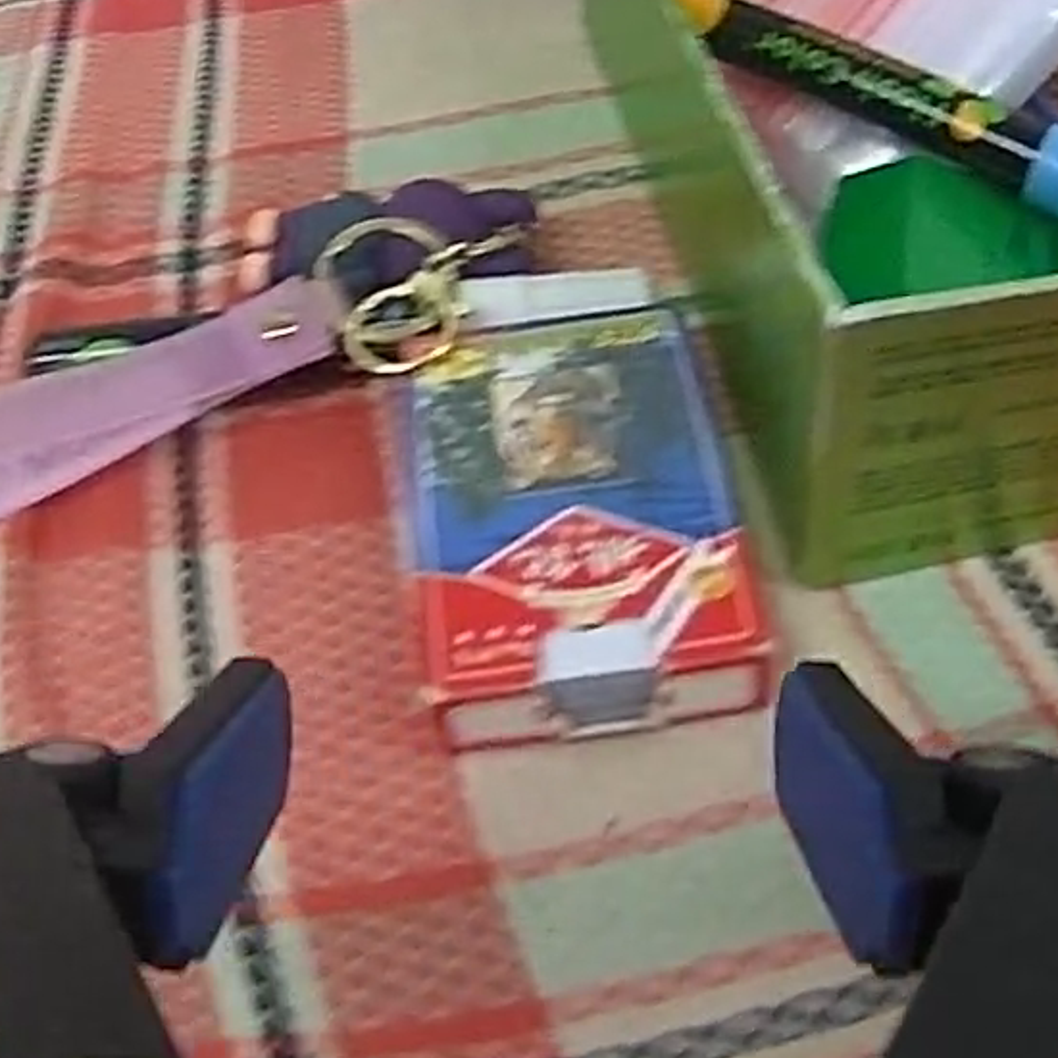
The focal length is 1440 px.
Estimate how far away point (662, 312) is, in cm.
29.3
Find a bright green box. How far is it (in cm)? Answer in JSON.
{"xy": [910, 431], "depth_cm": 23.1}
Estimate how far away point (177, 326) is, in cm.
31.1
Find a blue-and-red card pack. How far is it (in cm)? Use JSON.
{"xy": [579, 545], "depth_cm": 25.2}
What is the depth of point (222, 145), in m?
0.379
